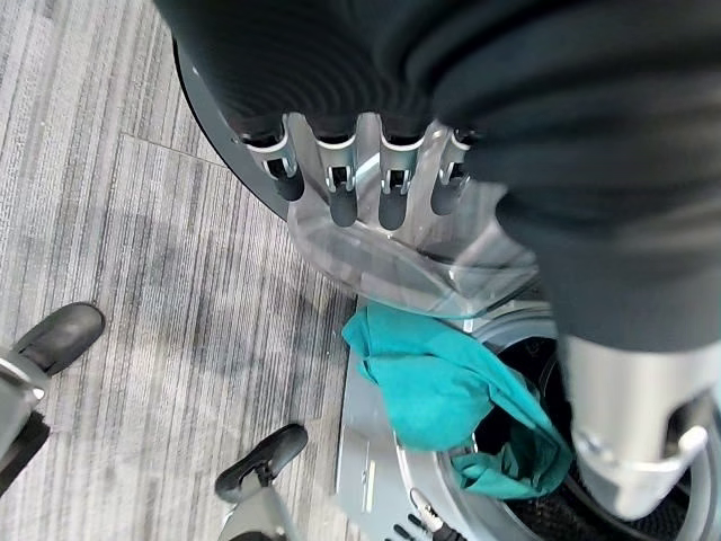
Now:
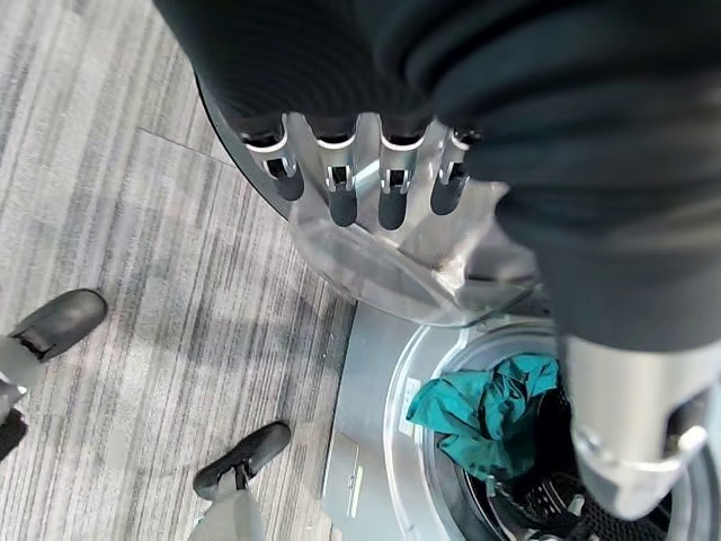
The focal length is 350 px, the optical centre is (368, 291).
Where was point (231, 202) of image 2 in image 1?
[222, 203]
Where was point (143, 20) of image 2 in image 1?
[117, 21]
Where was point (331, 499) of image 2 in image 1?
[345, 495]
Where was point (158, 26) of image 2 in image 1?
[132, 26]
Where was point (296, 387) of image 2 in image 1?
[302, 385]
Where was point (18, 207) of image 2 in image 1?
[4, 224]
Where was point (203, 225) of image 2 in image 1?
[195, 229]
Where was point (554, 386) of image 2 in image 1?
hidden
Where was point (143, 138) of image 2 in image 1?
[127, 142]
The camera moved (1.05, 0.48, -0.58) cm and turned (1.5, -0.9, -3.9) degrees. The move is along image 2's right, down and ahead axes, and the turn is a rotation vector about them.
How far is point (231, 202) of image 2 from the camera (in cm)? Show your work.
Match in image 1: (222, 203)
Lens distortion: small
Corrected for the turn = (222, 203) rotated by (-1.5, 0.9, 3.9) degrees = (235, 204)
Shift in x = 235 - 231 = 4 px, too small to triangulate
Depth ~ 60.2 cm
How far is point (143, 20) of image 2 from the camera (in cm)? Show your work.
Match in image 1: (117, 21)
Lens distortion: small
Corrected for the turn = (117, 21) rotated by (-1.5, 0.9, 3.9) degrees = (148, 22)
Shift in x = 148 - 143 = 5 px, too small to triangulate
Depth ~ 52.3 cm
